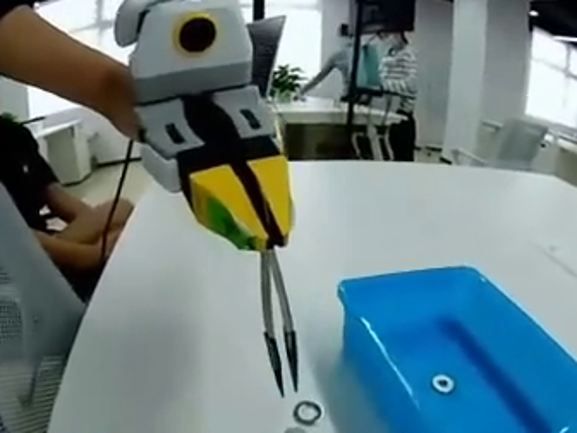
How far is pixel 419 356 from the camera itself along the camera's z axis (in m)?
0.240

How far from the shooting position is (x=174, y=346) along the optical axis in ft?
0.841

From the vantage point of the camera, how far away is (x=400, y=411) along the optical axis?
0.163 metres

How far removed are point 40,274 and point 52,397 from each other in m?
0.110

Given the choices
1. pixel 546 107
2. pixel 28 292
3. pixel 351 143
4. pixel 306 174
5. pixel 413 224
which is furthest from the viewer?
pixel 546 107

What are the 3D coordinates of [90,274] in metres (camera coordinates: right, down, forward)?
(-0.425, 0.102, 0.686)

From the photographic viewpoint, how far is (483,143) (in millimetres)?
3774

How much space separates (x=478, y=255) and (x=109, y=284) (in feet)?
1.406

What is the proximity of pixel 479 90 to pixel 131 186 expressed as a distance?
388.6 cm

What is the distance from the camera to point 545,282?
345 millimetres

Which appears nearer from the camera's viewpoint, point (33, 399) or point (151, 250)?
point (33, 399)

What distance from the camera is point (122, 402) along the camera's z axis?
0.201 meters

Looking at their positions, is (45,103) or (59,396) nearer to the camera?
(59,396)

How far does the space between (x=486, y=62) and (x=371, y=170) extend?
3.896m

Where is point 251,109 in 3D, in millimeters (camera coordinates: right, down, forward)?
(-23, -67, 218)

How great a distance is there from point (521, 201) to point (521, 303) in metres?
0.437

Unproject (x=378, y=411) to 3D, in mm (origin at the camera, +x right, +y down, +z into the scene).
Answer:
(55, 118, 193)

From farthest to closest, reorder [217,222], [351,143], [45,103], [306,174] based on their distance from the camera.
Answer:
[45,103], [351,143], [306,174], [217,222]

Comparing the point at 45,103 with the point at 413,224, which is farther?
the point at 45,103

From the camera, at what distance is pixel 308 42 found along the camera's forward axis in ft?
13.572

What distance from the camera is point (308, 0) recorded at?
3.960 m

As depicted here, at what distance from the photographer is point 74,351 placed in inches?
9.63

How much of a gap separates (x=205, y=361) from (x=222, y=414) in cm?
5.2
